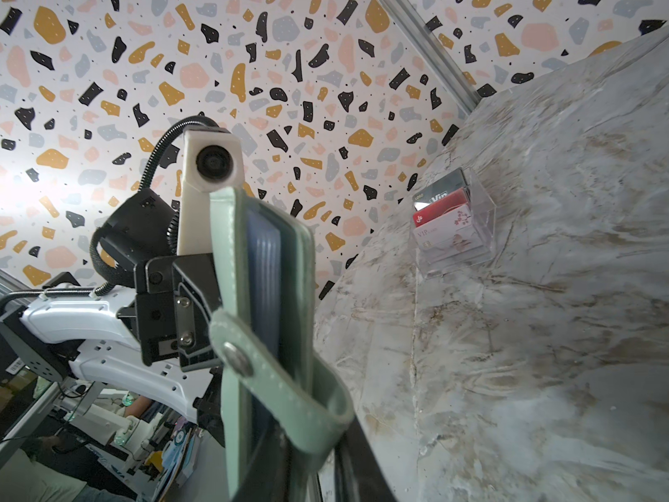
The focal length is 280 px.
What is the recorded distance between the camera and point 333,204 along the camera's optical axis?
72.8cm

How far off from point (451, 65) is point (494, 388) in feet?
2.258

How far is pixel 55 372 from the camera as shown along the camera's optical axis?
0.352m

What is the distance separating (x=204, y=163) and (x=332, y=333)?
444 millimetres

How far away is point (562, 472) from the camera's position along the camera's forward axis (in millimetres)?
203

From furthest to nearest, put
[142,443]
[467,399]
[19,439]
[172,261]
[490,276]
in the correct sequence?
[142,443] → [19,439] → [490,276] → [467,399] → [172,261]

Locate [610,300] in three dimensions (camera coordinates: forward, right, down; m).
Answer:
(0.247, 0.223, 0.038)

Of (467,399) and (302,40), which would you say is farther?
(302,40)

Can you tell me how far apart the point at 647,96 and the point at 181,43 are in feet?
2.568

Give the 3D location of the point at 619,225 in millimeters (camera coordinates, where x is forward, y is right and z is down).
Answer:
(279, 260, -22)

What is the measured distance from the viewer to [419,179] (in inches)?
27.01

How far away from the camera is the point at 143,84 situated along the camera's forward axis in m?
0.593

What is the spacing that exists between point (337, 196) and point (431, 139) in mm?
281

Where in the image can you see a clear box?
[478,244]

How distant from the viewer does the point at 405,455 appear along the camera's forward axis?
29.1cm

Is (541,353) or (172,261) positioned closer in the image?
(172,261)

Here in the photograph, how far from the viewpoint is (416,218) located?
0.457 m

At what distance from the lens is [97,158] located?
0.597 metres
